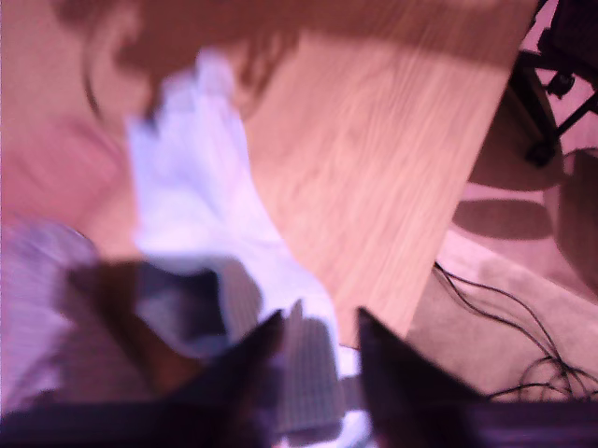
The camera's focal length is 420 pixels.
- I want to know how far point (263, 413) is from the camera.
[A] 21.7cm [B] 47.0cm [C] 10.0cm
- C
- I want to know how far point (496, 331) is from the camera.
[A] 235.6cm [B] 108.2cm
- B
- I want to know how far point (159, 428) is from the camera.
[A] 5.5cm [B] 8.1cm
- A
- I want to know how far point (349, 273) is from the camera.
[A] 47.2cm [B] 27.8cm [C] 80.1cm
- B
